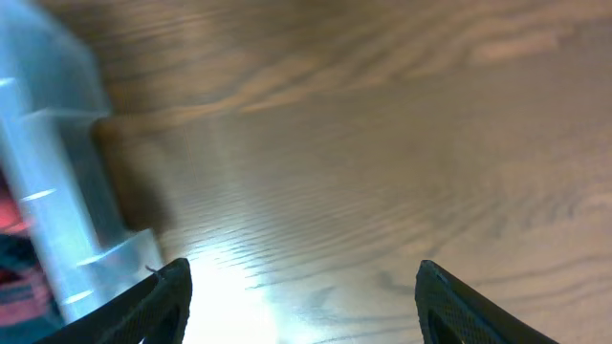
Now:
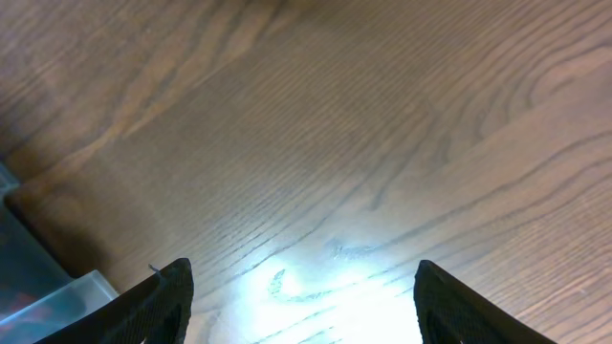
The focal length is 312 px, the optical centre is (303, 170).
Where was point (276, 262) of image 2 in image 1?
[328, 278]
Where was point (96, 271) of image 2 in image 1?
[149, 231]
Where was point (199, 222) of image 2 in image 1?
[274, 216]
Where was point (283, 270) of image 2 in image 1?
[332, 287]
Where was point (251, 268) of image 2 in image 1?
[303, 276]
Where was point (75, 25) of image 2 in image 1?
out of view
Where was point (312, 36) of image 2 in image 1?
[437, 94]
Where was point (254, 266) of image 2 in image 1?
[307, 275]
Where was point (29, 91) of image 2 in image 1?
[166, 33]
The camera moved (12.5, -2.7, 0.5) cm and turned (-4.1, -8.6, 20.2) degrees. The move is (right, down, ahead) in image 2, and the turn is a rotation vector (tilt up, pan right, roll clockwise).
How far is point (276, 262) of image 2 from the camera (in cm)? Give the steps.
Same point in image 1: (328, 278)
Lens distortion: small
Without the rotation = (328, 278) rotated by (4.1, 8.6, -20.2) degrees = (407, 233)
Shift in x = 407 - 276 = 131 px
Pixels from centre = 407 - 303 = 104 px
Depth = (focal length * move right - pixels from centre * move ahead) / shift = (312 * 12.5 - 104 * 0.5) / 131 = (3900 - 52) / 131 = 3848 / 131 = 29.4 cm
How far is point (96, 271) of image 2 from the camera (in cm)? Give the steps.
Same point in image 1: (149, 231)
Lens distortion: small
Without the rotation = (149, 231) rotated by (4.1, 8.6, -20.2) degrees = (229, 244)
Shift in x = 229 - 96 = 133 px
Pixels from centre = 229 - 303 = -74 px
Depth = (focal length * move right - pixels from centre * move ahead) / shift = (312 * 12.5 - (-74) * 0.5) / 133 = (3900 - (-37)) / 133 = 3937 / 133 = 29.6 cm
